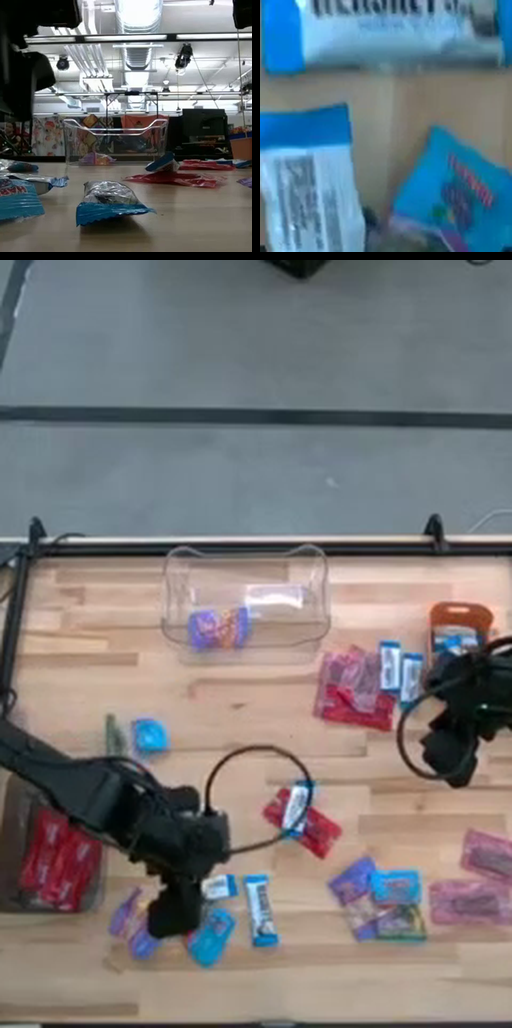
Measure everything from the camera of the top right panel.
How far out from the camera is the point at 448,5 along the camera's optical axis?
18.7cm

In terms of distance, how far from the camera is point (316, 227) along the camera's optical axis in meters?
0.160

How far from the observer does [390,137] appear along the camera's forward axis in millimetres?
186

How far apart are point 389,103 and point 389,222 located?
0.041 m

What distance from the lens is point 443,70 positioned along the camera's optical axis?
19.6 centimetres

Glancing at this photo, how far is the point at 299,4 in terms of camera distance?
0.555 ft

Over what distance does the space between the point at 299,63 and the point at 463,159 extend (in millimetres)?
63

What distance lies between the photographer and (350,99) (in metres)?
0.182

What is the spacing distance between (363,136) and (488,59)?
5.1 cm

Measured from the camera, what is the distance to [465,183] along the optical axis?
18.2 cm

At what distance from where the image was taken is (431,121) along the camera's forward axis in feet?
0.632

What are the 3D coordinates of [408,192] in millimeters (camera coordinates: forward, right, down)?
(173, 7, 21)

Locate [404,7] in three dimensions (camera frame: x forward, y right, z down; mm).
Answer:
(180, 5, -37)

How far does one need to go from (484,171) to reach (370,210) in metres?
0.042

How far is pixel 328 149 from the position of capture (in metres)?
0.164

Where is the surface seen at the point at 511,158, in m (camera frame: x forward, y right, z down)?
(0.204, 0.045, 0.012)
